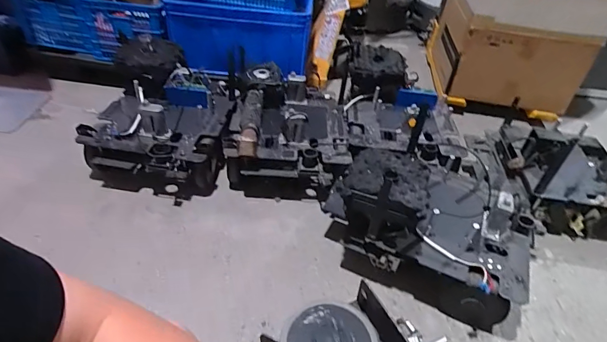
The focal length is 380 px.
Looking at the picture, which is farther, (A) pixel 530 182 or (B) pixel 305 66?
(B) pixel 305 66

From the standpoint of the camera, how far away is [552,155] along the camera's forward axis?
4.256 feet

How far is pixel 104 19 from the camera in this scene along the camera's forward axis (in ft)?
4.70

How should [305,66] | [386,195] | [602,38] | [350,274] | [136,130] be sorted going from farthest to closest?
[305,66] → [602,38] → [136,130] → [350,274] → [386,195]

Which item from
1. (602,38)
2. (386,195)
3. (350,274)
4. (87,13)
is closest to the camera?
(386,195)

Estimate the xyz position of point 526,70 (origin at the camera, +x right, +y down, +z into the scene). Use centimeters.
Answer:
(100.7, -45.2, 171.9)

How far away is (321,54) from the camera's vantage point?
198.8cm

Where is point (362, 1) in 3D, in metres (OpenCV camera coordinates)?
(0.316, -0.903, 2.026)

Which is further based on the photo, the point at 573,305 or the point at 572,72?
the point at 572,72

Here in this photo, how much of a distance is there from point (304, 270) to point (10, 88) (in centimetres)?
135.0

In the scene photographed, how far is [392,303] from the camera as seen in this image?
1.06 m

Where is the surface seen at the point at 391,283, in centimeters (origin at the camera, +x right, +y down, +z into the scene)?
(25.4, 32.5, 110.0)

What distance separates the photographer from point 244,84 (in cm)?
140.5

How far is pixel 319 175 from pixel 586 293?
2.910ft

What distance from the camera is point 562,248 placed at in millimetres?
1269

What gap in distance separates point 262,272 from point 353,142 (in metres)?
0.55

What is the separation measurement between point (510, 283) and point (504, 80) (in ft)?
3.82

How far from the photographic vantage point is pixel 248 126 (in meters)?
1.23

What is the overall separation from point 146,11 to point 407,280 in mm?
1289

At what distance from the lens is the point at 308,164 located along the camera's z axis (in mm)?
1266

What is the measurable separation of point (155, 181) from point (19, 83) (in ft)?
2.62

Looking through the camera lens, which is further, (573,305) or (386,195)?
(573,305)

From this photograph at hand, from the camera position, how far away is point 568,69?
64.91 inches
